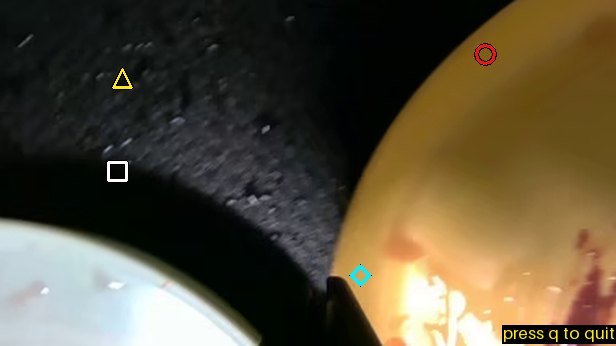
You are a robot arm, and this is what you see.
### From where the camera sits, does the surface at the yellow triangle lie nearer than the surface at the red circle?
no

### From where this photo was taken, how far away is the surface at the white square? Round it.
14cm

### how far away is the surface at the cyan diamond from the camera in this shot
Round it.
12cm

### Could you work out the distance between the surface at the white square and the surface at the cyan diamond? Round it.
7cm

